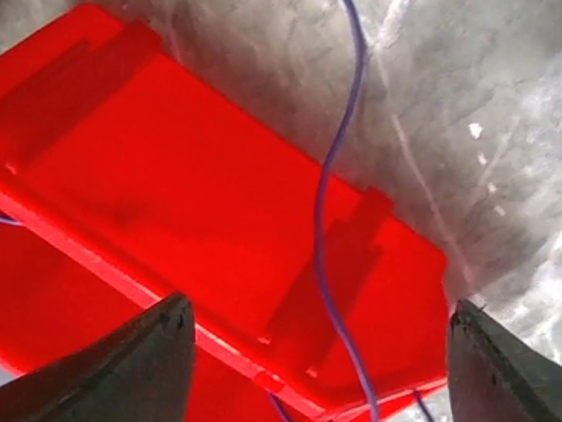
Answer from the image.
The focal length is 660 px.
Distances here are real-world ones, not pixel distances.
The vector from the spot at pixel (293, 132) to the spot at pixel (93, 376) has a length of 5in.
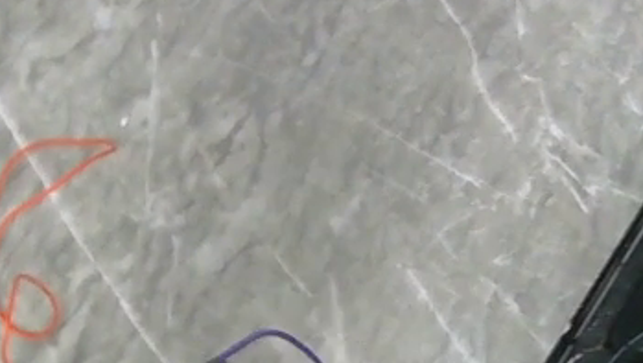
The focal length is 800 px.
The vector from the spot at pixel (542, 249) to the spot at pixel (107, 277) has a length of 9in.
